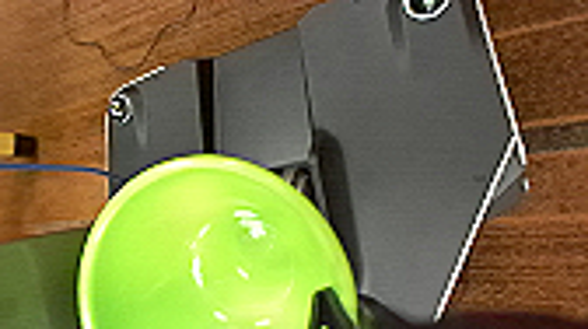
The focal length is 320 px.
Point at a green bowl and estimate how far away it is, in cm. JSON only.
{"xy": [218, 250], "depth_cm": 15.5}
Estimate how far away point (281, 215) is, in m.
0.133
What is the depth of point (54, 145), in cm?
94.9
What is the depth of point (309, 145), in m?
0.462
